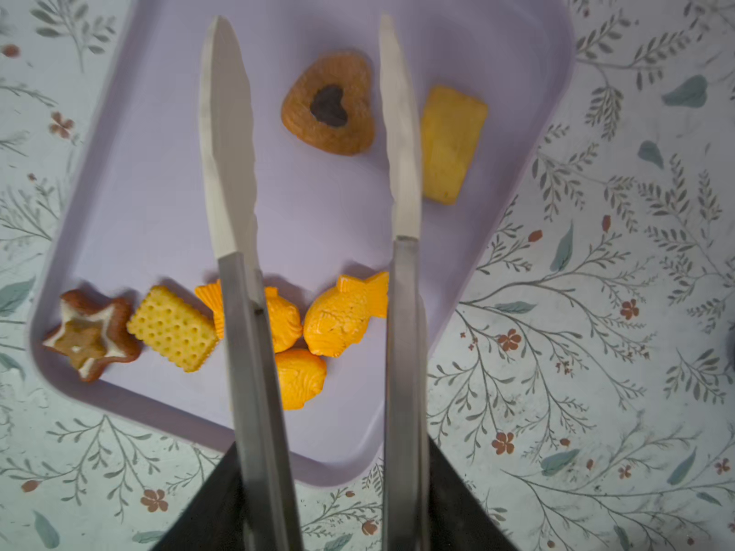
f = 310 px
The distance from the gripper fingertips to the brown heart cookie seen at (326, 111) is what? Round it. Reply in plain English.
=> From the fingertips, the distance to the brown heart cookie seen at (326, 111) comes to 15 centimeters.
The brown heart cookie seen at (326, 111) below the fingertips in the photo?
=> No.
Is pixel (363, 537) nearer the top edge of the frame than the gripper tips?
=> No.
